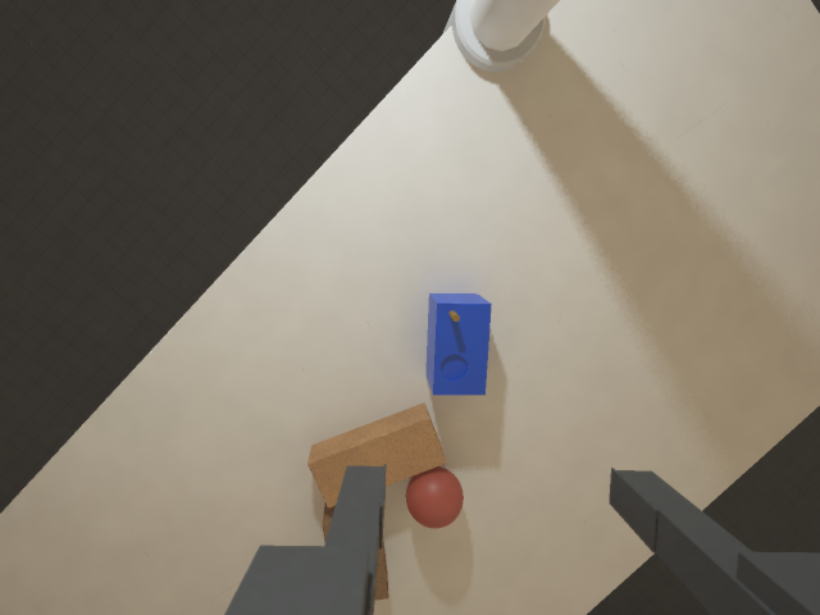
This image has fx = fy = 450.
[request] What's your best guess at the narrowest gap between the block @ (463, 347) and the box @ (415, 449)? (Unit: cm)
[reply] 3 centimeters
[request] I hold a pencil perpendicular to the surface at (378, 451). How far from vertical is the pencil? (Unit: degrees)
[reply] 0 degrees
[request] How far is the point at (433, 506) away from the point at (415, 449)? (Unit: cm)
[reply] 6 centimeters
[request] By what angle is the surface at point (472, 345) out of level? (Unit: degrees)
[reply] 0 degrees
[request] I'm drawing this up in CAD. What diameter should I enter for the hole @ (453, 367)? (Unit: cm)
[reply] 3 centimeters
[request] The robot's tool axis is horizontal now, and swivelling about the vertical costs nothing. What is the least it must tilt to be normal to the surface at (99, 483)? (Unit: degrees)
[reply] 90 degrees
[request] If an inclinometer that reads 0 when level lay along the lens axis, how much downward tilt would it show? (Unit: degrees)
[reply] 77 degrees
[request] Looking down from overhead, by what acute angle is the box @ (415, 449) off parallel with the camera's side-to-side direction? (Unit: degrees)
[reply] 20 degrees
